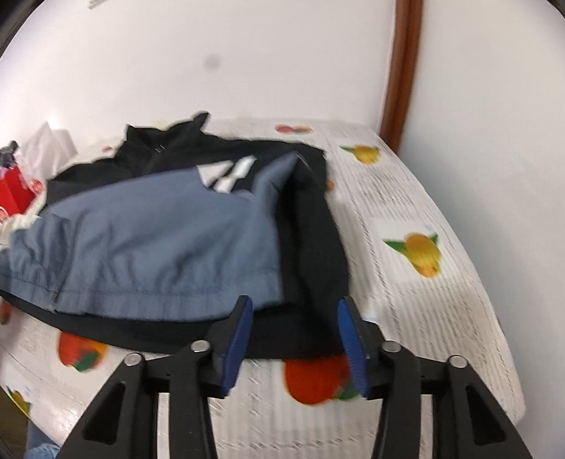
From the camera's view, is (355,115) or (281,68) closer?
(281,68)

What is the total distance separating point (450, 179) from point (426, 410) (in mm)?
397

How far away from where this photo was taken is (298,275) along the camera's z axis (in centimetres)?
18.1

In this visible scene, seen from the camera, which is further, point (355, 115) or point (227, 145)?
point (355, 115)

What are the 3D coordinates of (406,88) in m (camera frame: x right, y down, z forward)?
(0.280, -0.333, 0.420)

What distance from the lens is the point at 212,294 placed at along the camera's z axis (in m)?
0.173

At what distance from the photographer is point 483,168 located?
0.860ft

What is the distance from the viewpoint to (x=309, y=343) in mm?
145

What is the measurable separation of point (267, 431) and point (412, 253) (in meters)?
0.208

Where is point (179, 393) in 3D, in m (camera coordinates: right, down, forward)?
(-0.030, 0.046, 0.051)

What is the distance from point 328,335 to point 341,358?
19 mm

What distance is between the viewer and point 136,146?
40.6cm

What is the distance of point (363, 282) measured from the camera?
0.190 meters

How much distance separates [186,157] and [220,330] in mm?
351

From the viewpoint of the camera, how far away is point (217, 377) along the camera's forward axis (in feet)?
0.203

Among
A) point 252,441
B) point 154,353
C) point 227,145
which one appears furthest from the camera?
point 227,145

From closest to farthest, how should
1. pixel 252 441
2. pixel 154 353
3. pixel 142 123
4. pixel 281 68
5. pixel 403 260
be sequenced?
1. pixel 252 441
2. pixel 154 353
3. pixel 403 260
4. pixel 281 68
5. pixel 142 123

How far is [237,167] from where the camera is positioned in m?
0.313

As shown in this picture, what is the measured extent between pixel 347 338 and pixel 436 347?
0.374 ft

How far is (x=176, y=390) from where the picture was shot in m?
0.052

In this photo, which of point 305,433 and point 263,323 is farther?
point 263,323

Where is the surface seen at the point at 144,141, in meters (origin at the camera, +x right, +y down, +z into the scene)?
(-0.300, -0.195, 0.424)

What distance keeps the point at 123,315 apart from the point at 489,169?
1.600ft
